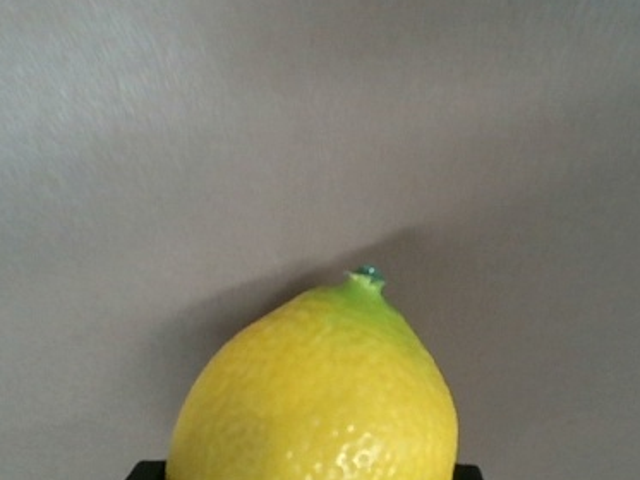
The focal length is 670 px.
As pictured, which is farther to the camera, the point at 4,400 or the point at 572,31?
the point at 4,400

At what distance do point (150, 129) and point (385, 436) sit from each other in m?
0.09

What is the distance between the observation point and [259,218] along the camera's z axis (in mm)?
166

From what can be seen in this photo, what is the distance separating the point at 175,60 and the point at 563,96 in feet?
0.30

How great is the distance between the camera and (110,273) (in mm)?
171

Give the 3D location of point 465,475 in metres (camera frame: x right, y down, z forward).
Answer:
(0.033, 0.053, 0.146)

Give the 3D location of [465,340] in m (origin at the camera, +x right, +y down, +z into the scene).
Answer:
(0.039, 0.027, 0.174)

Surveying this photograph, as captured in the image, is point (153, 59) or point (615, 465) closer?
point (153, 59)

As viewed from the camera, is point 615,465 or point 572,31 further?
point 615,465

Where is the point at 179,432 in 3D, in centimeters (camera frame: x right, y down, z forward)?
(-3.0, 4.2, 14.4)

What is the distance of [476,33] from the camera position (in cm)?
15.4

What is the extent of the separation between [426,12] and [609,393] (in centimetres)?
11.2

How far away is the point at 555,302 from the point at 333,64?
83 millimetres

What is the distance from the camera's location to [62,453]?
0.608ft

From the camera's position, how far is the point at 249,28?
154 mm

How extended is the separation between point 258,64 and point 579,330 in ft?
0.35

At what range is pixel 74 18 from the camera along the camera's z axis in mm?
155

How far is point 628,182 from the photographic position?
0.16 m

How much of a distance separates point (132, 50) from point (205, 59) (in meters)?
0.02

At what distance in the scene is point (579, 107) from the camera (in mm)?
158

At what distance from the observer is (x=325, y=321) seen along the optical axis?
0.15 metres
